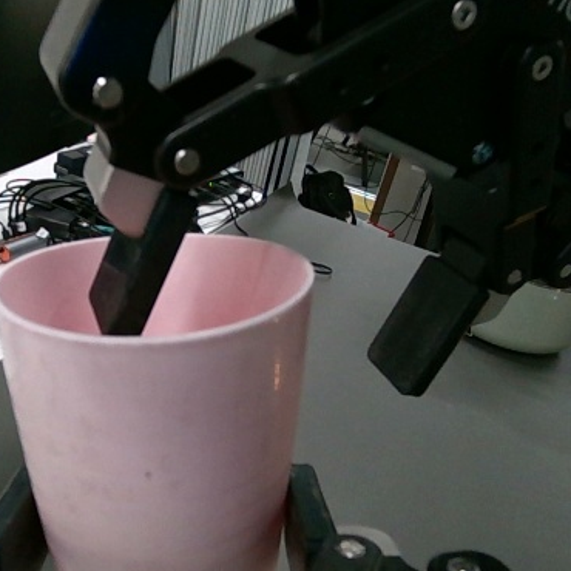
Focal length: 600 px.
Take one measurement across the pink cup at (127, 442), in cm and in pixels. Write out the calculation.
Physical size ~ 5.4 cm
Edge pixels: (22, 442), (292, 442)
Apparent size = 292 - 22 = 270 px
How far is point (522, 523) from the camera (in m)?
0.651
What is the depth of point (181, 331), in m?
0.164
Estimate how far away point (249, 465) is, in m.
0.113
